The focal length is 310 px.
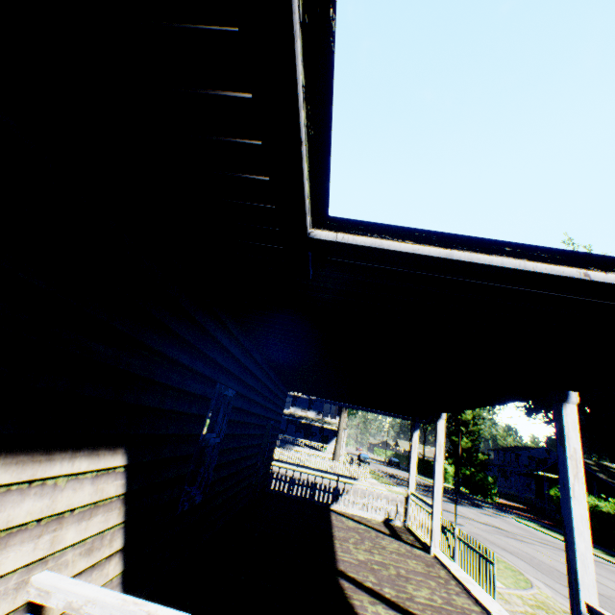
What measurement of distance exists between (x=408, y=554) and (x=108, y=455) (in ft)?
26.4

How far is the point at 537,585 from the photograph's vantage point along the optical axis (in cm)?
1048

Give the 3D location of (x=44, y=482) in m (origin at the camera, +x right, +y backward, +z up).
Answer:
(-1.55, -1.81, -1.03)

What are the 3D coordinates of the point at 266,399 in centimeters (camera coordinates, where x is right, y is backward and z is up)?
(-107, -802, -239)

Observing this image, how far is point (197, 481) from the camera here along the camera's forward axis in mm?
4707

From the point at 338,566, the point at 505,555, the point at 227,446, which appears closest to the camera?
the point at 227,446

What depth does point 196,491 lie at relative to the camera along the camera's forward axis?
466 centimetres

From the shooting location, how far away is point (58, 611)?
210 cm

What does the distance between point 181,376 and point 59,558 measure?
5.10ft

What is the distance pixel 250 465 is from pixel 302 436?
4001 centimetres

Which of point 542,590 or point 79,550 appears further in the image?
point 542,590

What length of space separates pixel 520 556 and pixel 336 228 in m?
19.1

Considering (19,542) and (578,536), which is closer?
(19,542)

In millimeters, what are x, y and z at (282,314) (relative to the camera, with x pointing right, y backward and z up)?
(-327, -3943, -92)

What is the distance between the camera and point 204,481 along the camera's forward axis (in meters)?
4.62

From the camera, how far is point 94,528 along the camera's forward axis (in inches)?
91.0

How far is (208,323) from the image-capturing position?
12.0ft

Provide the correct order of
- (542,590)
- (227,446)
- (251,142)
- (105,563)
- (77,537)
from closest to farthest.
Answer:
(251,142) → (77,537) → (105,563) → (227,446) → (542,590)

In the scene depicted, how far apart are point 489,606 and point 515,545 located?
14929 mm

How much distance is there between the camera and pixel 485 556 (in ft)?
27.5

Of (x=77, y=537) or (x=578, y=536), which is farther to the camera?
(x=578, y=536)

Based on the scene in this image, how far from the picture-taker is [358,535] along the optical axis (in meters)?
8.02

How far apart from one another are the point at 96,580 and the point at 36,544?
3.24 feet
